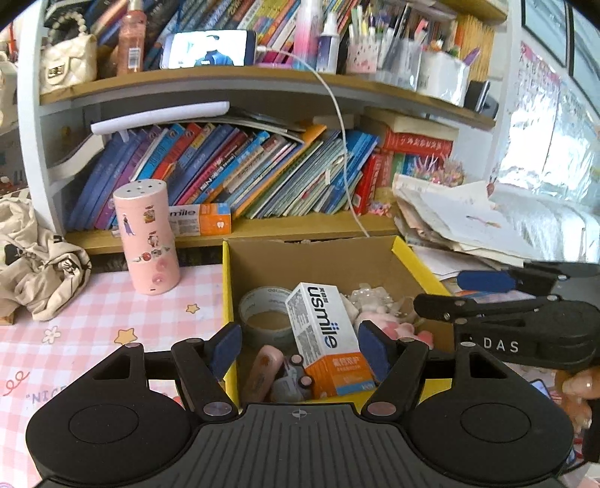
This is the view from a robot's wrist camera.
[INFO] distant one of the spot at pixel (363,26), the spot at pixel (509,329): spot at pixel (363,26)
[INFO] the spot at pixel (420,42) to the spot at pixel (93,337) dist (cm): 70.0
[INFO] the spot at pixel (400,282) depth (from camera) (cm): 37.0
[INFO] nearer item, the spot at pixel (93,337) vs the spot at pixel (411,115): spot at pixel (93,337)
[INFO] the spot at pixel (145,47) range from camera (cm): 30.7
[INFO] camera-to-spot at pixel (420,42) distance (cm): 34.7
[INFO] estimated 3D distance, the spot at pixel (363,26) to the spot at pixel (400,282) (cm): 43.3
